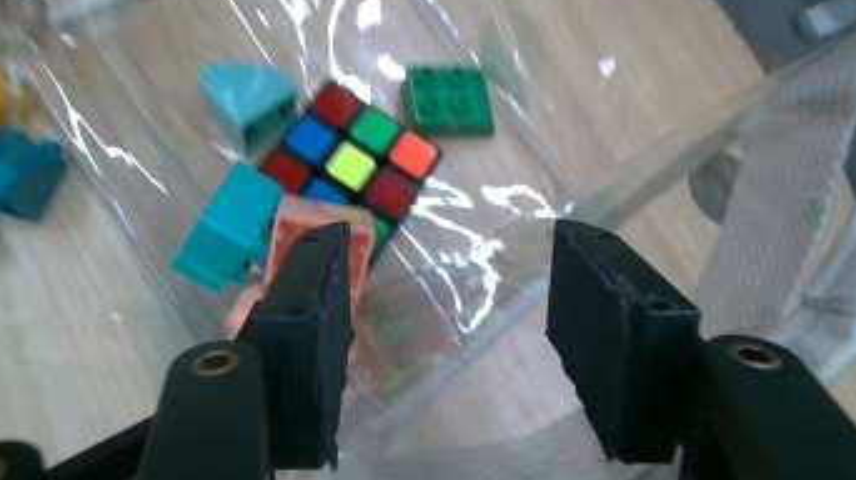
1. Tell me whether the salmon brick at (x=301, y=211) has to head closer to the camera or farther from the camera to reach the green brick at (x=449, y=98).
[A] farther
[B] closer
A
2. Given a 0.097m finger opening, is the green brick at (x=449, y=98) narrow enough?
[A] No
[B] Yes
B
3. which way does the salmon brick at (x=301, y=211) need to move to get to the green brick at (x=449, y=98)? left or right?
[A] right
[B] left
A
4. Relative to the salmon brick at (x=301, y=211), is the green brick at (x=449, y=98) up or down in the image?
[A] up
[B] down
A
